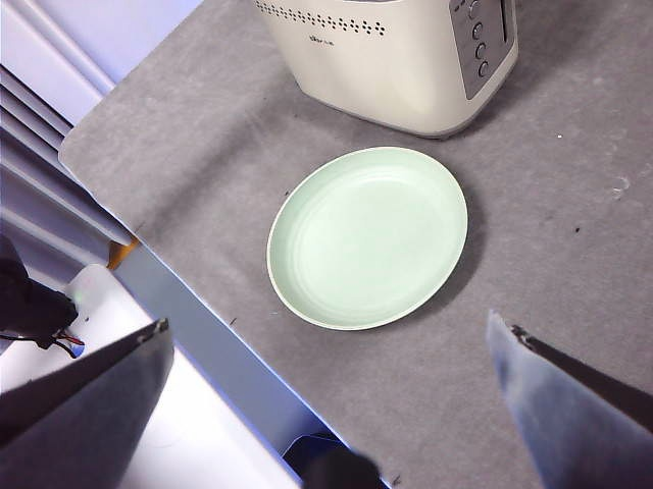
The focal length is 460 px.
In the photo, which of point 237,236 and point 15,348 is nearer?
point 237,236

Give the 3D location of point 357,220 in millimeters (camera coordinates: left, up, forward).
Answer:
(-23, 23, 469)

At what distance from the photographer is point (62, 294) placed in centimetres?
55.0

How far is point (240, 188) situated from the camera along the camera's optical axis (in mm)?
566

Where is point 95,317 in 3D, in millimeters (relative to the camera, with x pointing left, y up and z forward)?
(278, -87, 538)

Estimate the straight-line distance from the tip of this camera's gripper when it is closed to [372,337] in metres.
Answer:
0.278

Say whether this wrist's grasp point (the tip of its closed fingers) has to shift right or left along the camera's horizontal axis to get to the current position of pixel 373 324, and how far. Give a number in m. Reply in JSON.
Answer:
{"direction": "right", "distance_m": 0.033}

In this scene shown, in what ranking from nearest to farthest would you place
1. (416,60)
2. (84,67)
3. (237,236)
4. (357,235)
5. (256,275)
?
(416,60)
(357,235)
(256,275)
(237,236)
(84,67)

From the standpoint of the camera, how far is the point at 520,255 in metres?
0.387

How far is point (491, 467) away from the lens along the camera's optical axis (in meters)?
0.324

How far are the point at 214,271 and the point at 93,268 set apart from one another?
0.603 ft

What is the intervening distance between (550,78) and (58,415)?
0.514m

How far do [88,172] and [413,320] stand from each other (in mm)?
570

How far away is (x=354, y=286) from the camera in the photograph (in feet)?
1.415

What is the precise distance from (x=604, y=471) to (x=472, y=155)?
411 millimetres

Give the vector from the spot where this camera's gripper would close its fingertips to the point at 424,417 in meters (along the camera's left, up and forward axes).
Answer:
(-0.070, -0.109, 0.222)

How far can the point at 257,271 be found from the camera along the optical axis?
49.2 centimetres

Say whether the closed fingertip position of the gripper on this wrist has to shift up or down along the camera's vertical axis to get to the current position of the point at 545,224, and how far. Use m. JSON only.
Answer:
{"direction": "up", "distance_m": 0.041}

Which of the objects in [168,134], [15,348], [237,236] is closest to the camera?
[237,236]

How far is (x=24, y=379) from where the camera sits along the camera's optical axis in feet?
1.761

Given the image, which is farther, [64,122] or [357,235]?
[64,122]

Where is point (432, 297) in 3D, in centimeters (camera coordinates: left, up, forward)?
(-8.5, -4.8, 40.0)

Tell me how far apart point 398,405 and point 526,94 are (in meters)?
0.335

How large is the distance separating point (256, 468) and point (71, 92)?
128.0cm

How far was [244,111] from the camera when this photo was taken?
64.0 centimetres

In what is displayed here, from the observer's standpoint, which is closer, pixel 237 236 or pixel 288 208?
pixel 288 208

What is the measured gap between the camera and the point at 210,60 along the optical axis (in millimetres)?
739
